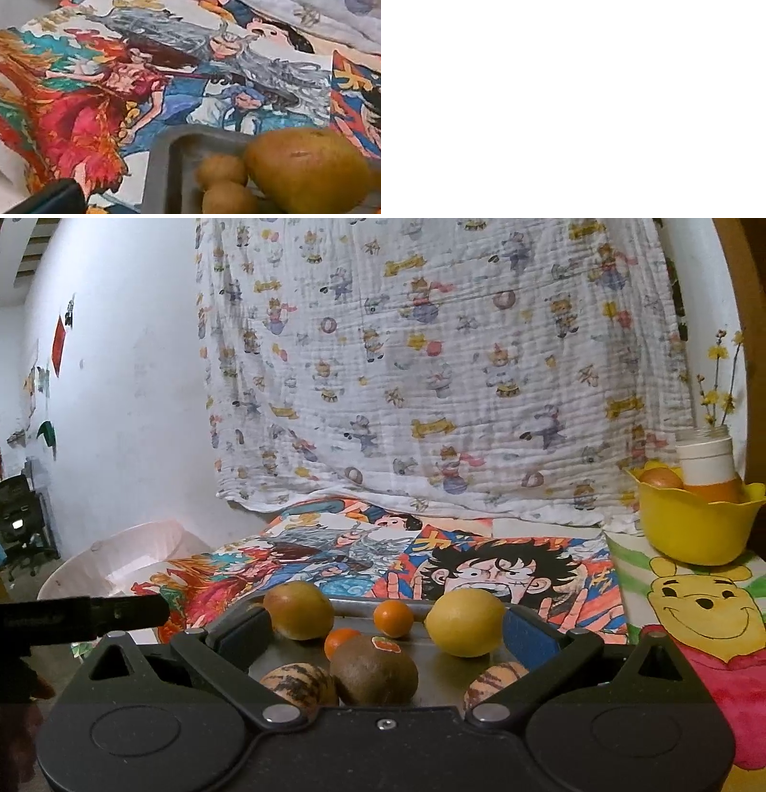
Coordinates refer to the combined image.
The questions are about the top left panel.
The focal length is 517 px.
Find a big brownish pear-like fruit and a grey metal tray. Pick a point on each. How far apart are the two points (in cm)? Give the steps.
Big brownish pear-like fruit: at (307, 173), depth ≈ 27.7 cm
Grey metal tray: at (157, 189), depth ≈ 26.8 cm
Difference across the image ≈ 8.1 cm
Depth difference = 27.7 - 26.8 = 0.9 cm
Straight-line distance = √(difference across the image² + depth difference²) = √(8.1² + 0.9²) = 8.1 cm
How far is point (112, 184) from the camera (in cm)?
27.8
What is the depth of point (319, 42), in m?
0.605
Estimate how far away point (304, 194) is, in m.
0.277
